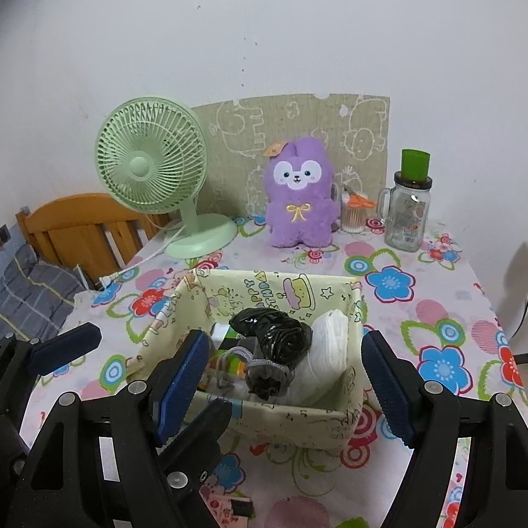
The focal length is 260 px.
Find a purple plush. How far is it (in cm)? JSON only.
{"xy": [302, 212], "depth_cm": 46.6}
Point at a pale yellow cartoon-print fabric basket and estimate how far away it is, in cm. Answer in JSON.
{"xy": [207, 296], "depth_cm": 31.5}
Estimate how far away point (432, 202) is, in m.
0.529
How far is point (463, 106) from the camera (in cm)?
38.2
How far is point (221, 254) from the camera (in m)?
0.507
